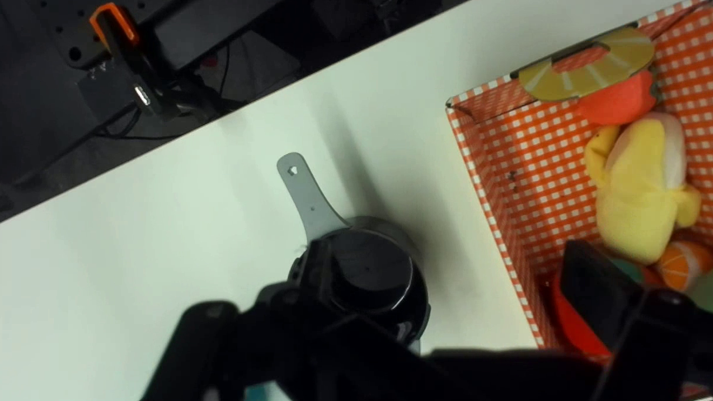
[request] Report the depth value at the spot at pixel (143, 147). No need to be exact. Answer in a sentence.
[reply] The camera is separated from the spot at pixel (143, 147) by 136 cm.
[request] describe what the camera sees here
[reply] A dark pot with a grey handle sits on a white table beside a red-and-white checkered box of toy food, with black gripper parts in the foreground.
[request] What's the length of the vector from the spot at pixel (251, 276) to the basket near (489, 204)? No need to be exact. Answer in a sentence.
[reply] The real-world distance between the spot at pixel (251, 276) and the basket near (489, 204) is approximately 26 cm.
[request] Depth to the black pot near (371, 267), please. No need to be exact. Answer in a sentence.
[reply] The black pot near (371, 267) has a depth from the camera of 40 cm.
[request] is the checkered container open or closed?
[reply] It's open at the top.
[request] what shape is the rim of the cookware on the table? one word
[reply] Round
